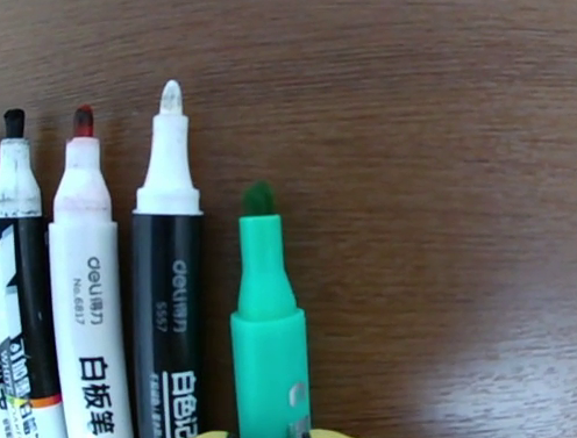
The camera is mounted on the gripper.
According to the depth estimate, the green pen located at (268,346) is 8.7 cm from the camera.
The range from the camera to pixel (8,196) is 9.5 cm.
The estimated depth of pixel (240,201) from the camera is 10.2 cm.
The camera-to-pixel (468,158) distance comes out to 9.8 cm.
